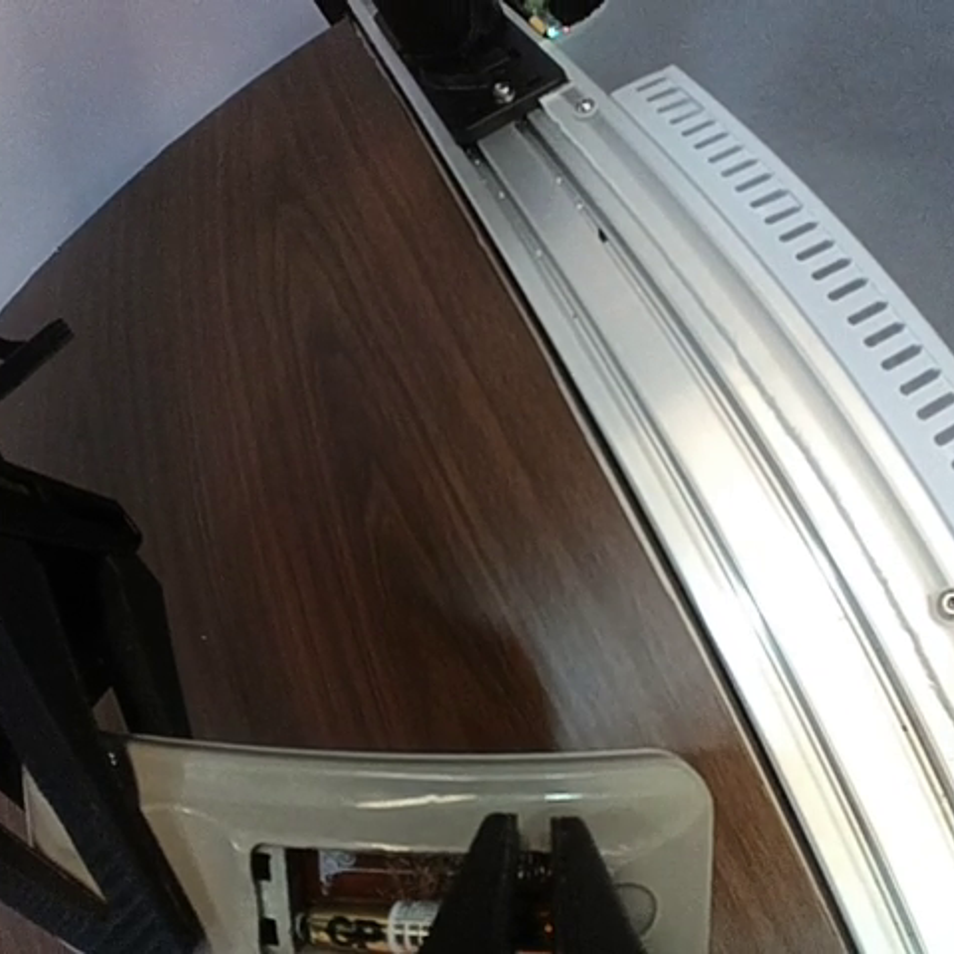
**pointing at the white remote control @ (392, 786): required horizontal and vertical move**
0.023 meters to the left, 0.003 meters up.

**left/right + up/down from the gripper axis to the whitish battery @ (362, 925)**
0.029 meters to the left, 0.017 meters down.

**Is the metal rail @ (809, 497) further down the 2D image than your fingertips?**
No.

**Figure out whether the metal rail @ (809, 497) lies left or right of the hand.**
Right.

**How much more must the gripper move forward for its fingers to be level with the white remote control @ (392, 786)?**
About 0.008 meters.

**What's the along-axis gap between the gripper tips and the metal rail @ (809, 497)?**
About 0.131 meters.

